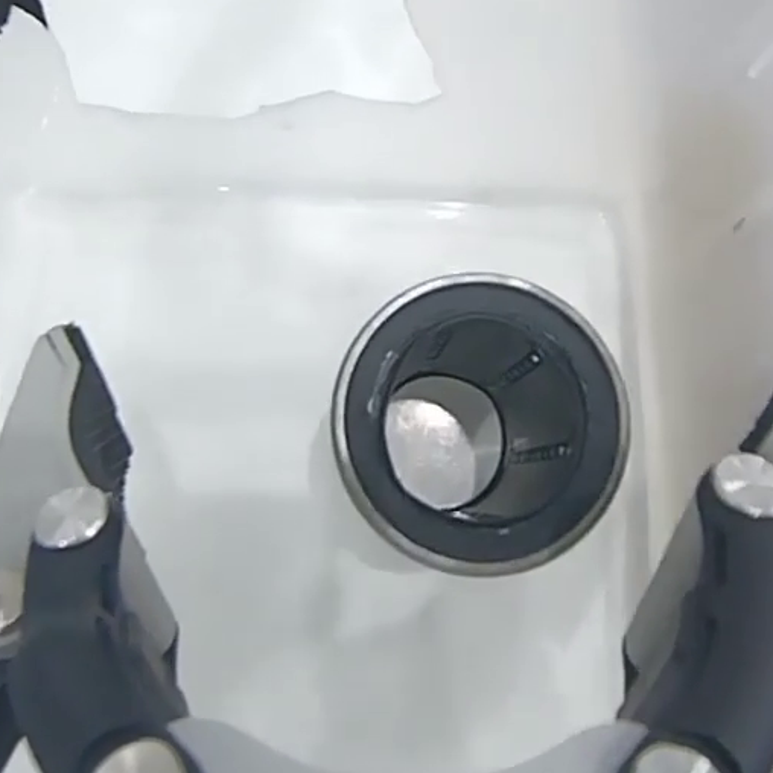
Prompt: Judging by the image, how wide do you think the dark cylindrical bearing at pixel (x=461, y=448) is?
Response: 50mm

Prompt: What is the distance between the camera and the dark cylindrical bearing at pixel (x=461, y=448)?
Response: 187mm

